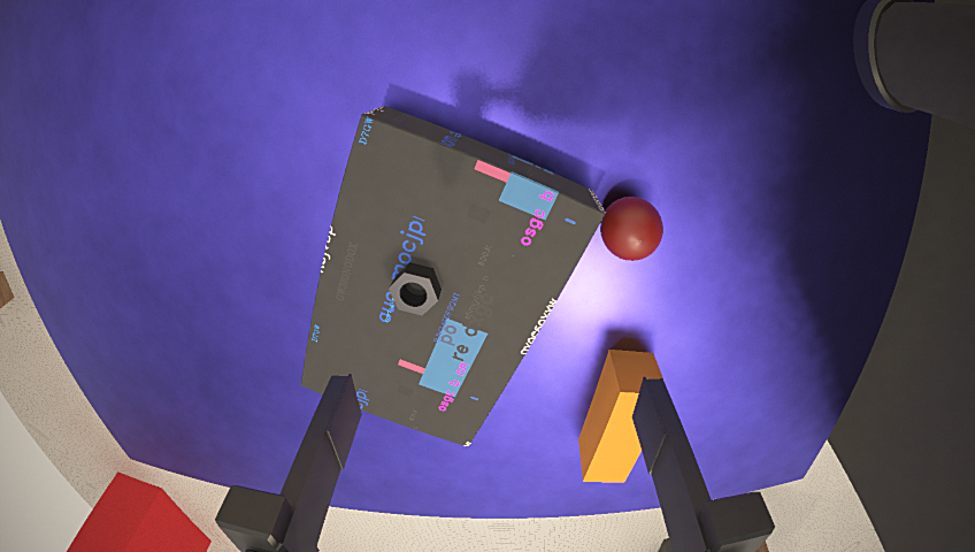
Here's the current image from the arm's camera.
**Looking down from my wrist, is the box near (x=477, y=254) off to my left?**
Yes

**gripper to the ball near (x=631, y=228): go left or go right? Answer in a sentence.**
The ball near (x=631, y=228) is positioned to the gripper's right.

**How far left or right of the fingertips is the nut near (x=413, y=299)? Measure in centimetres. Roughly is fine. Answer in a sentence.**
The left-right offset of the nut near (x=413, y=299) with respect to the end effector is 5 centimetres left.

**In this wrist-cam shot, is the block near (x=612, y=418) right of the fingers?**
Yes

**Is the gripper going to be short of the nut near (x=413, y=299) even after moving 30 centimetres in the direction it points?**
No

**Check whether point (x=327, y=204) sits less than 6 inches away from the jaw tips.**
No

